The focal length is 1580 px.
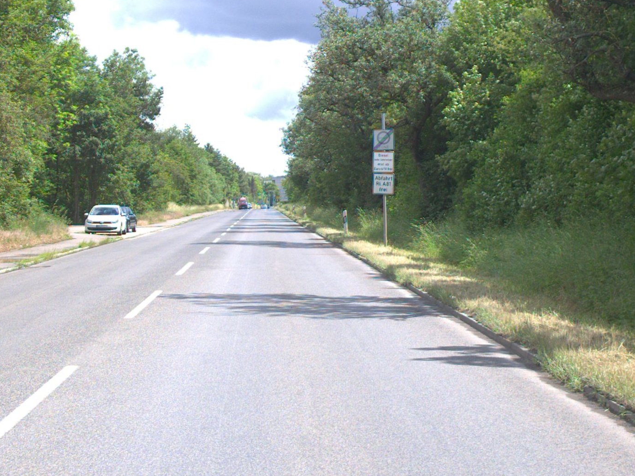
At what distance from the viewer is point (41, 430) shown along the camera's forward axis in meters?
10.3

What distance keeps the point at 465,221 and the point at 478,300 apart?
25.1m

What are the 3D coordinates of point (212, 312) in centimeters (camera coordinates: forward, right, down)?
(2079, -138, 98)

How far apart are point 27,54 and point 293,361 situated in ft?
153

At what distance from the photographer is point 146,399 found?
1192cm

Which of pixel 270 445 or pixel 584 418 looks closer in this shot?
pixel 270 445

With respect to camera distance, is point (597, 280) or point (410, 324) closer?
point (410, 324)

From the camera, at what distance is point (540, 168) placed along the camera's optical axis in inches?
1665

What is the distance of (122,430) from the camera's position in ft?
33.9

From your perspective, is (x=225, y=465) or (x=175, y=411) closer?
(x=225, y=465)

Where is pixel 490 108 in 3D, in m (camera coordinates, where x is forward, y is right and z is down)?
(48.29, 5.28, -3.91)

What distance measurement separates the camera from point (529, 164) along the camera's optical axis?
4185cm

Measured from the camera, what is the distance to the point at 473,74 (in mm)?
51325

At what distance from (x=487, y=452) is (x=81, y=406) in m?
3.32

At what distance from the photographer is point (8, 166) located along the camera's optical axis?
2328 inches

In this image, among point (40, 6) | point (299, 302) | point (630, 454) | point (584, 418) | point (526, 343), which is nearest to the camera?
point (630, 454)

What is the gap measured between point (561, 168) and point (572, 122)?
2.79 metres

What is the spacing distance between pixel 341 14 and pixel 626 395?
145 ft

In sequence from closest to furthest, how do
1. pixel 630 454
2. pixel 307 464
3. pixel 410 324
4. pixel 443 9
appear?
pixel 307 464 → pixel 630 454 → pixel 410 324 → pixel 443 9

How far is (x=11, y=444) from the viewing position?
9.64 metres

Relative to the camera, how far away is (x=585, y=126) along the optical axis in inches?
1362

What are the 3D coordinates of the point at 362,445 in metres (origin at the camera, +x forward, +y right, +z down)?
(9.72, 0.28, 1.26)

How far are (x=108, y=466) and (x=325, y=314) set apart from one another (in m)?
11.5
